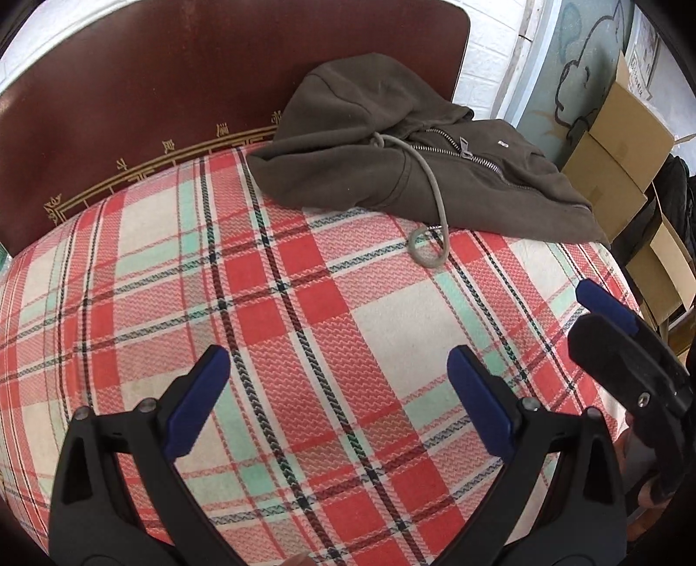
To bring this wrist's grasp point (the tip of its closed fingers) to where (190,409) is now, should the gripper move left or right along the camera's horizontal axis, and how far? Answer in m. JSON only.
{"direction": "left", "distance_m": 0.050}

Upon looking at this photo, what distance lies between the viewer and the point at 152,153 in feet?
0.817

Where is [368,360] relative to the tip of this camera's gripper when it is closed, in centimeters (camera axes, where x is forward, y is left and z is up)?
(5.1, -1.9, -2.3)

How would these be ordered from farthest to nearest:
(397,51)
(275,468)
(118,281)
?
(397,51) → (118,281) → (275,468)

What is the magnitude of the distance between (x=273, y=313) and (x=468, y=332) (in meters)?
0.156

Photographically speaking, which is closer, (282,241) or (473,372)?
(473,372)

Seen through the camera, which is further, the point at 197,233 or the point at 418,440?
the point at 197,233

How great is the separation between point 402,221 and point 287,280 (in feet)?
0.408

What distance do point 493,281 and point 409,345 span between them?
0.369 feet

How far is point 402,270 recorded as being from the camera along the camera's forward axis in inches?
8.84

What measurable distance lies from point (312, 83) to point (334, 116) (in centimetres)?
5.5

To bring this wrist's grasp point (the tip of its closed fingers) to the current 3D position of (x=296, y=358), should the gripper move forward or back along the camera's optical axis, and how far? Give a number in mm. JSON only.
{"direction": "forward", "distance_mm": 47}

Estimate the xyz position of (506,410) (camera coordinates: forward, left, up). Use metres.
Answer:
(0.065, -0.052, -0.042)

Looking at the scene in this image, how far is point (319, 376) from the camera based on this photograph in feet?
0.567

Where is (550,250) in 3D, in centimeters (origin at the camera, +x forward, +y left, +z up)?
(26.5, -26.8, 3.5)

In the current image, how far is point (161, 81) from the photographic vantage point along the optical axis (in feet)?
0.607

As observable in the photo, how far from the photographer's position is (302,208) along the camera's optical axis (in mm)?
248

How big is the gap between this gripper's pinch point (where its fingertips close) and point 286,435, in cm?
7.7

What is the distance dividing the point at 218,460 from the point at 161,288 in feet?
0.474

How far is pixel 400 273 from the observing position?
8.79 inches

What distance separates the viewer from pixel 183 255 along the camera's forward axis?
8.28 inches

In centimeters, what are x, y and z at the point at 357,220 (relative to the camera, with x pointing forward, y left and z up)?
(24.8, -1.5, 5.5)

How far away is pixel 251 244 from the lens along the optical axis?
224 millimetres

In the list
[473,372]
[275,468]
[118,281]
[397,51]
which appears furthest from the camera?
[397,51]

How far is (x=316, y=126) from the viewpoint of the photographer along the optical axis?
0.249 metres

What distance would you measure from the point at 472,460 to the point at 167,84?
1.495ft

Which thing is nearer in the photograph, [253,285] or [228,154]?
[253,285]
